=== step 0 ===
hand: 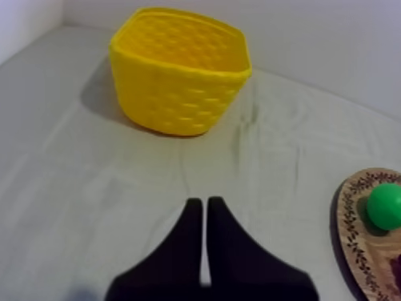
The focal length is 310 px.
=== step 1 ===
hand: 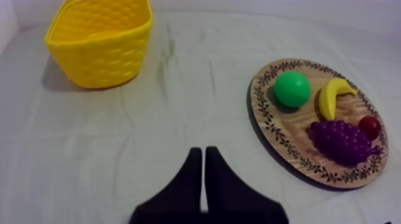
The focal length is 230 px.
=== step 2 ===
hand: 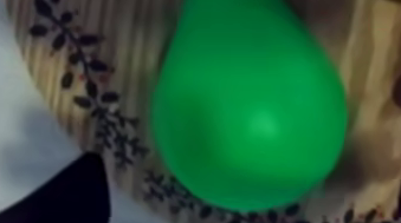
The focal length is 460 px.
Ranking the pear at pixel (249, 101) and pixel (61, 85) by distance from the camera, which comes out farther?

For the pear at pixel (249, 101) versus pixel (61, 85), the deeper object is pixel (61, 85).

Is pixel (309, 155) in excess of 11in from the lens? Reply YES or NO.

NO

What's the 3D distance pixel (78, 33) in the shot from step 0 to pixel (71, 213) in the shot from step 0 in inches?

The distance of pixel (78, 33) in the shot from step 0 from pixel (71, 213) in the shot from step 0 is about 19.3in.

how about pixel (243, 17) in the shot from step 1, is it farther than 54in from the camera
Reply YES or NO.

NO

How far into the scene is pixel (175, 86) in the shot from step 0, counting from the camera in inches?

Pixel (175, 86) in the shot from step 0 lies at roughly 14.7in from the camera.

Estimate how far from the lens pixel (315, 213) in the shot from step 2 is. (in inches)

Seen from the camera, pixel (315, 213) in the shot from step 2 lies at a depth of 8.4in.

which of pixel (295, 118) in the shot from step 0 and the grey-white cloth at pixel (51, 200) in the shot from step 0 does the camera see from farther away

Of pixel (295, 118) in the shot from step 0 and the grey-white cloth at pixel (51, 200) in the shot from step 0, the more distant from the viewpoint is pixel (295, 118) in the shot from step 0.

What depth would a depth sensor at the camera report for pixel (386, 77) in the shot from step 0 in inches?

From the lens, pixel (386, 77) in the shot from step 0 is about 25.4in away.

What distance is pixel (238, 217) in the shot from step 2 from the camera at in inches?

Looking through the camera, pixel (238, 217) in the shot from step 2 is about 8.4in away.

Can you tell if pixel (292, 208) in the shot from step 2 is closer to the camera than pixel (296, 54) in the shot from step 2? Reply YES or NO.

NO

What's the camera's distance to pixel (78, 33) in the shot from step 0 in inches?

From where the picture was taken, pixel (78, 33) in the shot from step 0 is about 25.2in away.

